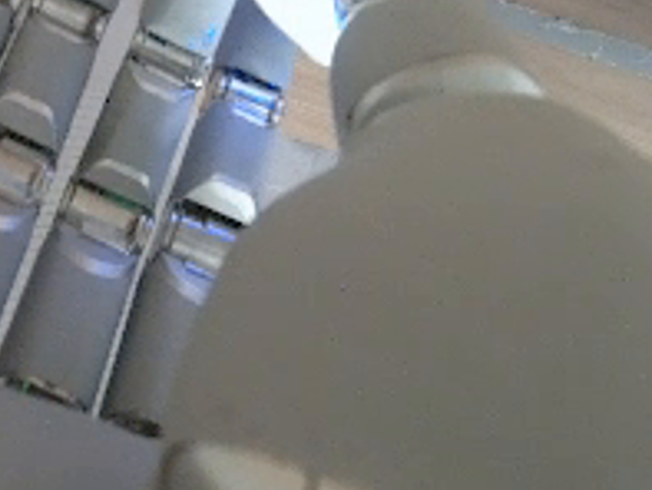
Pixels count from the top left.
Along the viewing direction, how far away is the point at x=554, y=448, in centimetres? About 5 cm from the camera.
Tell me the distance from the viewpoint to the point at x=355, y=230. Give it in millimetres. Depth: 61 mm.
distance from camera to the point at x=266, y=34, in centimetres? Its depth is about 14 cm.
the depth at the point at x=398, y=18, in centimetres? Somewhere near 10 cm.
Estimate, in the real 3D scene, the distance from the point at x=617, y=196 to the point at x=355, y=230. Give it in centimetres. They're about 2 cm apart.
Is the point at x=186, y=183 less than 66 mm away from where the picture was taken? Nope.
